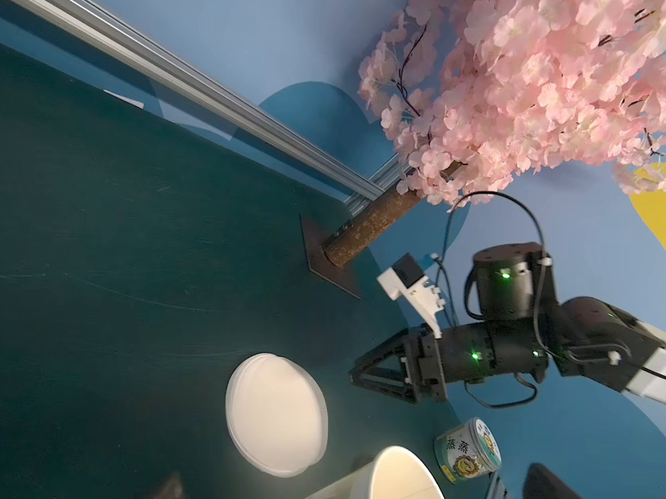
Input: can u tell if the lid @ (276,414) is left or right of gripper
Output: left
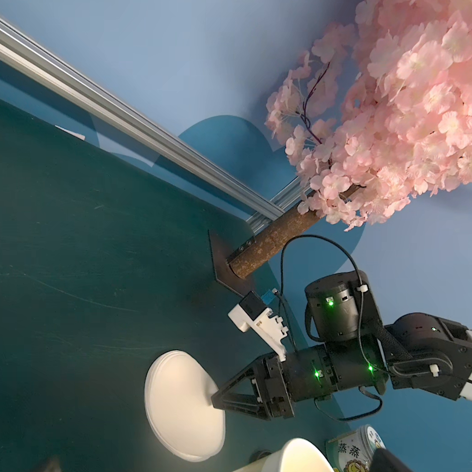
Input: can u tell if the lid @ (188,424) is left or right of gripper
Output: left
